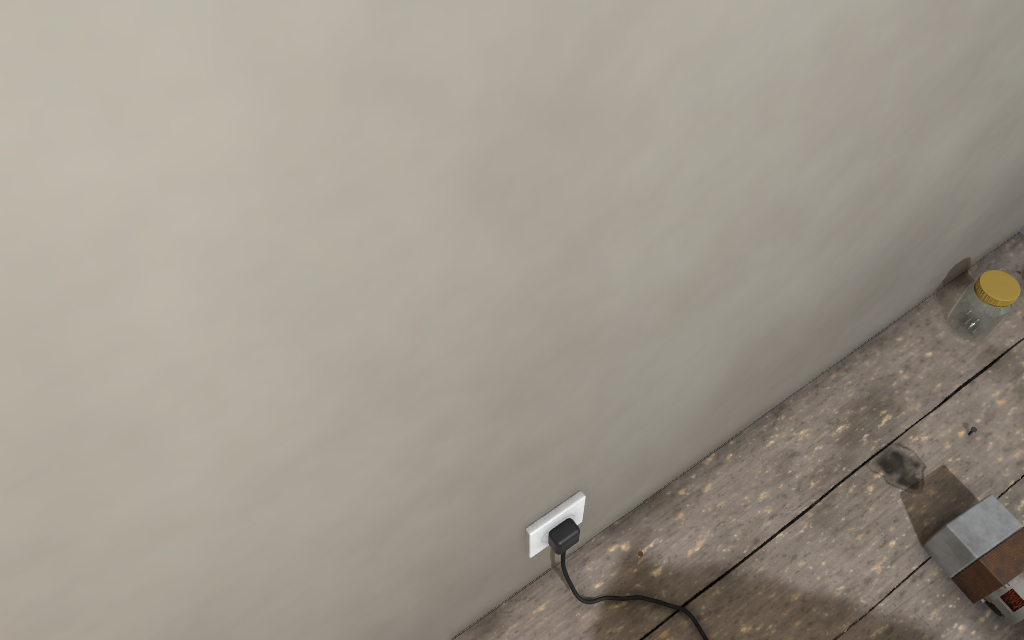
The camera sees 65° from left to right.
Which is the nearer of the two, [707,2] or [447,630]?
[707,2]

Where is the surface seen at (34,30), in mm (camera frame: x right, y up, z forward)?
(-157, 95, 266)

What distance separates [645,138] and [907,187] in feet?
1.764

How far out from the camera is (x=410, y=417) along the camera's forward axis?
600 mm

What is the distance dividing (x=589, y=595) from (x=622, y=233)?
68.6 cm

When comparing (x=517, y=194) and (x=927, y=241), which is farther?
(x=927, y=241)

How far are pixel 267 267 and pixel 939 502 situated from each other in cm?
112.2

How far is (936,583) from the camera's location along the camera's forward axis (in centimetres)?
111.9

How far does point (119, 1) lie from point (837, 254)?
840 mm

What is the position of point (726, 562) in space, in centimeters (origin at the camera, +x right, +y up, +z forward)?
(30.3, -34.3, 114.2)

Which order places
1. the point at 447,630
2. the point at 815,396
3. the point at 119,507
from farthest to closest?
the point at 815,396 → the point at 447,630 → the point at 119,507

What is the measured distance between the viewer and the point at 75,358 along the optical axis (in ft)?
1.220

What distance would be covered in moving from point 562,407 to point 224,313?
0.412 meters

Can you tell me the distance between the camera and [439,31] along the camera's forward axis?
36.6cm

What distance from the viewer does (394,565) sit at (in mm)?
786

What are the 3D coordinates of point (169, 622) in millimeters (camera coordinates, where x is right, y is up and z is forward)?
(-253, -224, 597)

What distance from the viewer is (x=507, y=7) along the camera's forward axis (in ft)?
1.249

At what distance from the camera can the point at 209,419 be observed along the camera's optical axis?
1.511ft

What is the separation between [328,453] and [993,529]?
3.083 ft

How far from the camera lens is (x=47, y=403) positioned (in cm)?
38.0

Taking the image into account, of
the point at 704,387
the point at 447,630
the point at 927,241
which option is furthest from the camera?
the point at 927,241

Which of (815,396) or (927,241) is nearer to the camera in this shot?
(927,241)

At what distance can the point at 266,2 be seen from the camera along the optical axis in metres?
0.307
